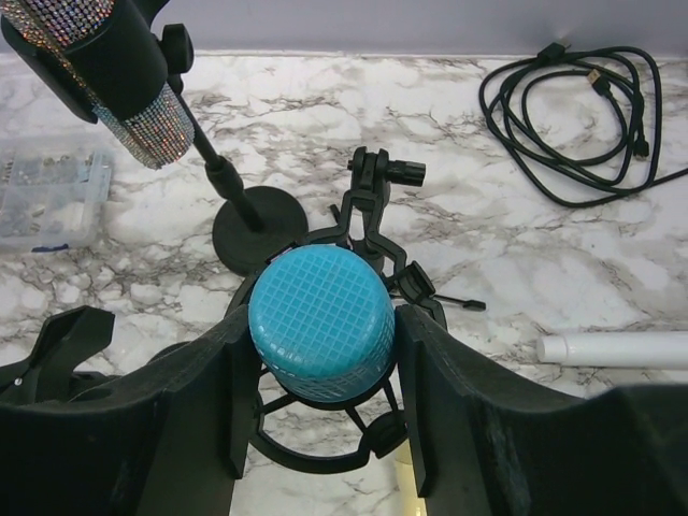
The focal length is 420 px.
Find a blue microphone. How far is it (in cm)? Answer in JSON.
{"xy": [320, 311], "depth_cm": 10.7}
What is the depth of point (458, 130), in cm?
51.4
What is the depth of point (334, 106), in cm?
53.7
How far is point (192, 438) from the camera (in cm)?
8.7
